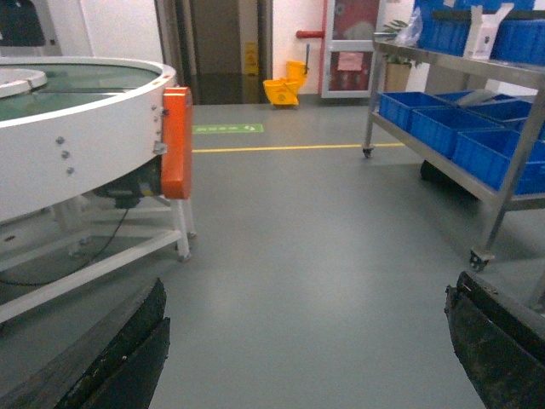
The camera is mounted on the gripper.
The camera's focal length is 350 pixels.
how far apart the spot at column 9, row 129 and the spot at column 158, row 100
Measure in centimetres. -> 52.7
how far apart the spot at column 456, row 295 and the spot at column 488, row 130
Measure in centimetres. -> 209.7
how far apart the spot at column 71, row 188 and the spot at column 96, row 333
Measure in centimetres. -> 110.1
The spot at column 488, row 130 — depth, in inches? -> 73.0
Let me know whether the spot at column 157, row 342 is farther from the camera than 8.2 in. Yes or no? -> No
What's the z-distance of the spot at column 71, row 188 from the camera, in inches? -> 39.7
